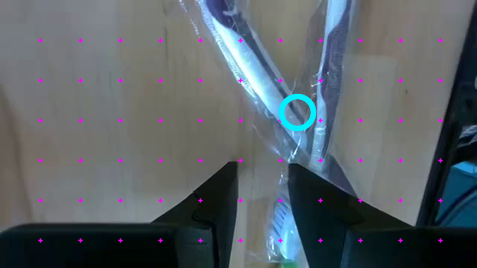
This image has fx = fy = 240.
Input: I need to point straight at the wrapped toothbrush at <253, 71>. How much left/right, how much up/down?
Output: 0.5 cm to the left / 4.7 cm up
